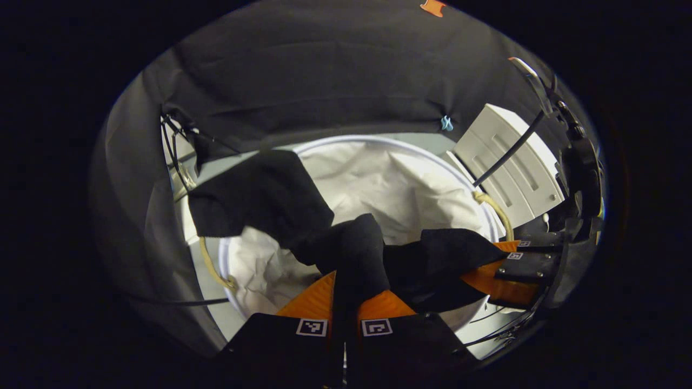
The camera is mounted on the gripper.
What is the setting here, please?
An enclosure with dark fabric walls
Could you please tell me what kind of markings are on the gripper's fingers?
They have square black-and-white markers that look like fiducial tags.
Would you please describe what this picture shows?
A gripper with black and orange fingers is holding dark fabric over a large round container with a white lining, with dark cloth walls behind it and a white drawer-like unit to the right.
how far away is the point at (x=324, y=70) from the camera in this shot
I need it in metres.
0.509
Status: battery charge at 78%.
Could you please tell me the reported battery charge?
The battery charge is reported as 78%.
